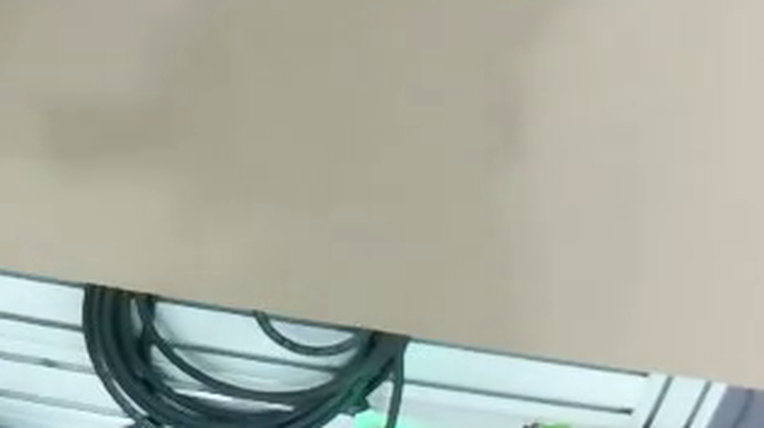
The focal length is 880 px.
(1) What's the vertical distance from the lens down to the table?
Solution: 27.8 cm
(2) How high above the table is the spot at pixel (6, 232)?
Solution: 0.0 cm
